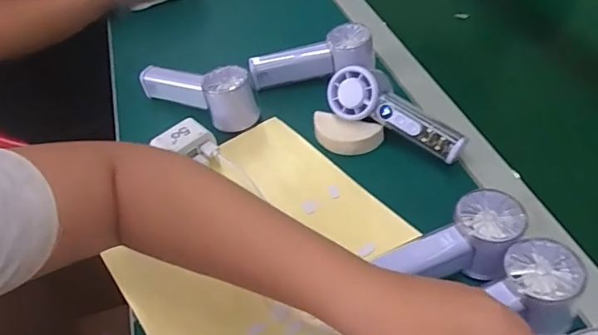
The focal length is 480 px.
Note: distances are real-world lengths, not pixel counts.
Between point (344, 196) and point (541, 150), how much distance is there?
1.431 m

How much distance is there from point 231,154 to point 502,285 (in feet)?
1.006

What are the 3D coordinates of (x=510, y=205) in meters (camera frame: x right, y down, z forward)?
(0.172, 0.031, 0.393)

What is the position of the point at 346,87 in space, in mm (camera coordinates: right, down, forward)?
(52, -87, 521)

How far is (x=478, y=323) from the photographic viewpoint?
27.9 centimetres

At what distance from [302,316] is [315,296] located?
118mm

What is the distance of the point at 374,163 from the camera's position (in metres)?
0.531

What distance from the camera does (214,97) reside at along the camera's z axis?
1.741 ft

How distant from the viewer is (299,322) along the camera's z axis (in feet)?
1.293

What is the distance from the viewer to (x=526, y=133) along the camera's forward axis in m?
1.753

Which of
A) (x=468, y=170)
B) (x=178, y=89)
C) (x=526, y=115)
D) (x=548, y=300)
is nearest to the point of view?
(x=548, y=300)

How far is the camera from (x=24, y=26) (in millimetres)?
748

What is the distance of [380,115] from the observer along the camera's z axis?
52.2 centimetres

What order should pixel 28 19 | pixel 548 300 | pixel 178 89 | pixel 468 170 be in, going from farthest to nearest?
pixel 28 19 > pixel 178 89 > pixel 468 170 > pixel 548 300

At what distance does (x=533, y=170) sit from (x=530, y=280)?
4.645 ft

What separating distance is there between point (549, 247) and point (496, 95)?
160.9 cm

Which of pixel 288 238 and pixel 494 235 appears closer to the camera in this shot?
pixel 288 238

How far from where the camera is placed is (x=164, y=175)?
0.329m

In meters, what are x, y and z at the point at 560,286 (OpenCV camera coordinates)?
(0.189, 0.086, 0.349)

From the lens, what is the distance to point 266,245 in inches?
11.96

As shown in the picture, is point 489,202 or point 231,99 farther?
point 231,99

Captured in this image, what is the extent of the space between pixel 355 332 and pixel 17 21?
0.725 metres

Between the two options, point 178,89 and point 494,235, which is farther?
point 178,89
